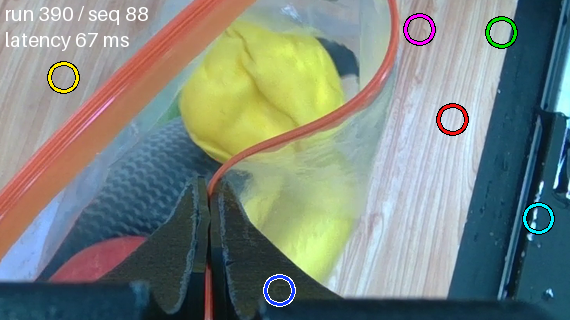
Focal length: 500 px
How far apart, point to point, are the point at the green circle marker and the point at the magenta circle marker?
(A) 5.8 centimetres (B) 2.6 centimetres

A

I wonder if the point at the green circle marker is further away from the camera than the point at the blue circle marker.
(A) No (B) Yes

B

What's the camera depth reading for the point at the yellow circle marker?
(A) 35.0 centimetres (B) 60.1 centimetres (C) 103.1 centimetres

A

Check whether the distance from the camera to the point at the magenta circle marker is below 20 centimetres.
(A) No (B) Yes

A

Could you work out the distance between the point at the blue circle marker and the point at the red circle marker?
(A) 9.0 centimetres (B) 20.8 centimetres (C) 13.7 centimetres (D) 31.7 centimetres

D

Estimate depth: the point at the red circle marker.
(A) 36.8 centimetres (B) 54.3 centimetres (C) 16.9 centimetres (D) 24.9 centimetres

A

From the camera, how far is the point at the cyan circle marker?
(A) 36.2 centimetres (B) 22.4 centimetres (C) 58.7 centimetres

A

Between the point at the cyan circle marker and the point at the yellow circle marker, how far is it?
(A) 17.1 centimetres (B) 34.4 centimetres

B

